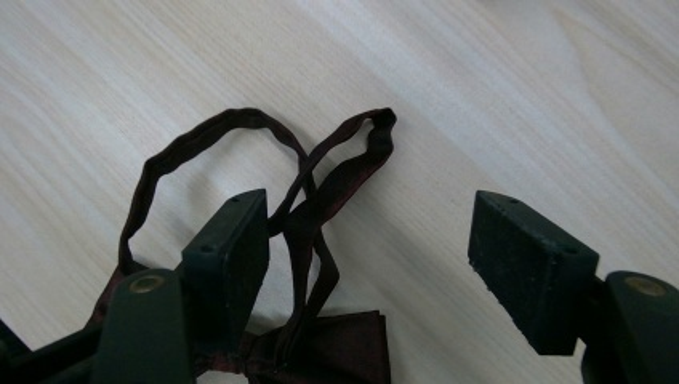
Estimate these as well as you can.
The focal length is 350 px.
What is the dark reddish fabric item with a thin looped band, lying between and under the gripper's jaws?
It is a bow tie with its neck strap.
How far is the surface at column 112, row 56 from where the picture was taken?
15.5 cm.
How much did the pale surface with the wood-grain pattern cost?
I can't tell what the surface cost from a photo.
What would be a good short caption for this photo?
Gripper reaching over a dark bow tie
Work out how far the bow near column 329, row 356 is from the camera's viewpoint.
13.6 cm.
Is the separation between the surface at column 90, row 111 and the camera under 7 cm?
No.
I'd like the distance from the camera to the strap near column 321, row 184.
13.4 cm.
